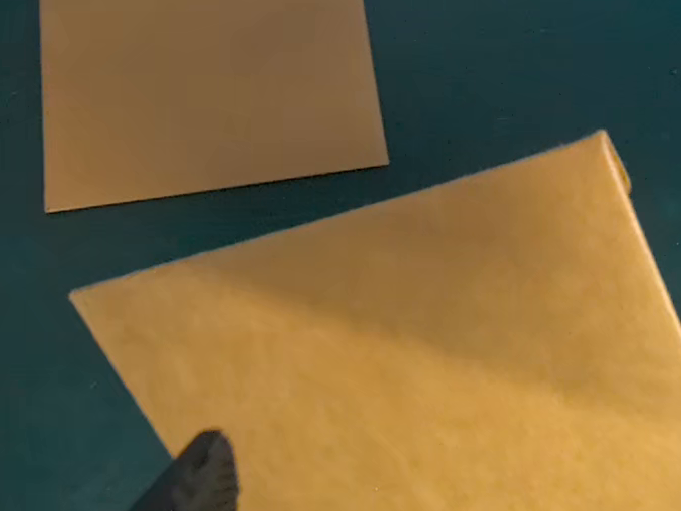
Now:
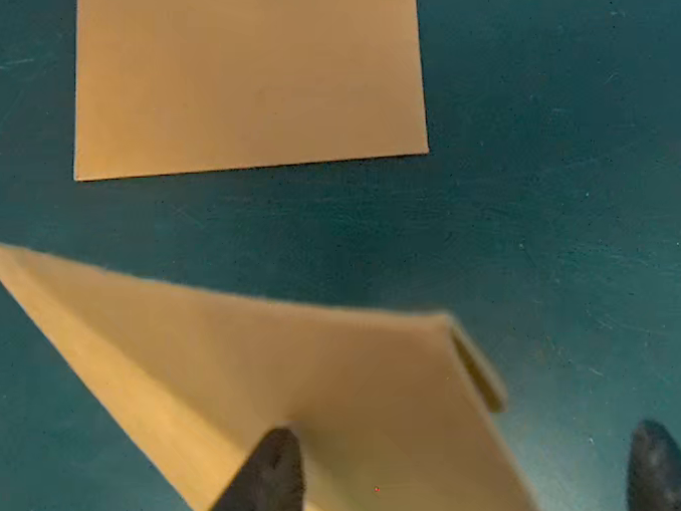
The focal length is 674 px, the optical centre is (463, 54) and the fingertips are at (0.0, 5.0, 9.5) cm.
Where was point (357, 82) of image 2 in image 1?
[319, 104]
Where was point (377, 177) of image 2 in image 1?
[341, 189]
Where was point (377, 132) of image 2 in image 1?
[340, 147]
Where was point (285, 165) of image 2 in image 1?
[255, 184]
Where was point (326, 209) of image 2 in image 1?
[294, 223]
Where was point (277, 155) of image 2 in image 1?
[247, 175]
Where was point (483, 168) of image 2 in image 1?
[439, 175]
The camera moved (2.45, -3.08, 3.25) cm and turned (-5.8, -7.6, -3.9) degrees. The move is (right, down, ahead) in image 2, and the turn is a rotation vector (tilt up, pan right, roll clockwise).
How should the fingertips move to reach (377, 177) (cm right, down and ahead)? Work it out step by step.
Same point in image 1: (341, 189)
Lens distortion: small
Corrected for the turn = (341, 189) rotated by (5.8, 7.6, 3.9) degrees = (426, 112)
Shift in y = 112 - 177 = -65 px
Pixels from centre = 112 - 54 = 58 px
Depth = (focal length × move down - pixels from centre × move ahead) / shift = (674 × (-3.08) - 58 × 3.25) / (-65) = (-2075.92 - 188.5) / (-65) = -2264.42 / (-65) = 34.8 cm
Right of the camera ≈ -4.4 cm
Down from the camera ≈ 5.9 cm
Offset = (right, down, depth) - fingertips = (-4.4, 5.9, 34.8) - (0.0, 5.0, 9.5) = (-4.4, 0.9, 25.3) cm
Between the fingers? no
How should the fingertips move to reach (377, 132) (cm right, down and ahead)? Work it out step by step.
Same point in image 1: (340, 147)
Lens distortion: small
Corrected for the turn = (340, 147) rotated by (5.8, 7.6, 3.9) degrees = (428, 72)
Shift in y = 72 - 132 = -60 px
Pixels from centre = 72 - 54 = 18 px
Depth = (focal length × move down - pixels from centre × move ahead) / shift = (674 × (-3.08) - 18 × 3.25) / (-60) = (-2075.92 - 58.5) / (-60) = -2134.42 / (-60) = 35.6 cm
Right of the camera ≈ -4.6 cm
Down from the camera ≈ 3.8 cm
Offset = (right, down, depth) - fingertips = (-4.6, 3.8, 35.6) - (0.0, 5.0, 9.5) = (-4.6, -1.2, 26.1) cm
Between the fingers? no
